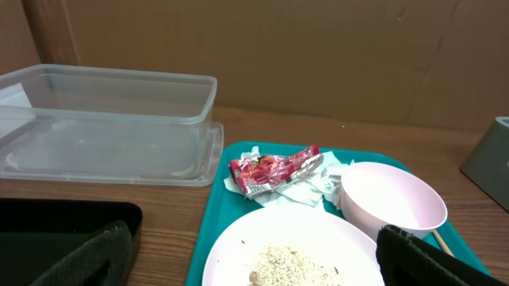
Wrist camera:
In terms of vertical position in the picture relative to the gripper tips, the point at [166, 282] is further down.
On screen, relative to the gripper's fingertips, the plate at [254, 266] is lower.
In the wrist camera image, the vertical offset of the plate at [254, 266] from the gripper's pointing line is 153 millimeters down.
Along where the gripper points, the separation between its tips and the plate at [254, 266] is 107 millimeters.
